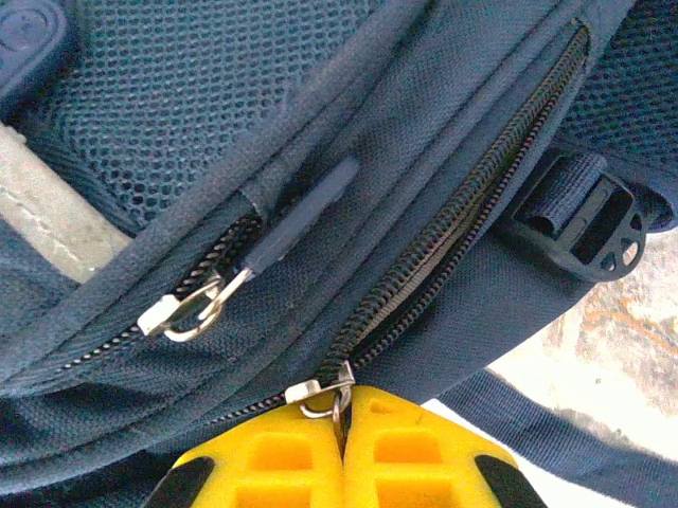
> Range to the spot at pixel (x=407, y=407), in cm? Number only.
8.0
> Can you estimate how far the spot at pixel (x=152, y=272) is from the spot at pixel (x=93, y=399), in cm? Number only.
2.9
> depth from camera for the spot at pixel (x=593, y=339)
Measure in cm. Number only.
18.4
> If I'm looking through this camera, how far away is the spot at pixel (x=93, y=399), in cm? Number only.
7.9
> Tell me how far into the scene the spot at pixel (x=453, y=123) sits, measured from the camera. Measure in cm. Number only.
8.6
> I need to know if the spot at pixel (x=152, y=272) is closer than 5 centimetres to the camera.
Nope.
